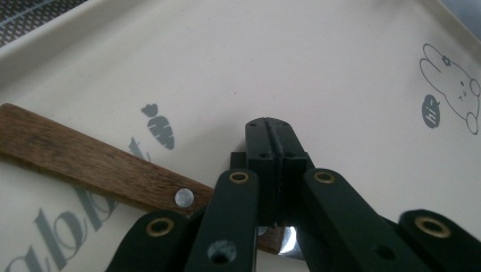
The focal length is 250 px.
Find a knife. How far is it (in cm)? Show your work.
Position in the image: (96, 167)
Edge pixels: (90, 189), (108, 144)
Size in pixels = √((108 - 90)² + (189 - 144)²) = 48 px
Physical size ≈ 1.6 cm
Distance from the camera = focal length × physical size / size in pixels = 250 × 1.6 / 48 = 8.3 cm
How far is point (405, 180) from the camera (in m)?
0.147
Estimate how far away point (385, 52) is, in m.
0.182
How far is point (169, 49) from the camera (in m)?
0.113
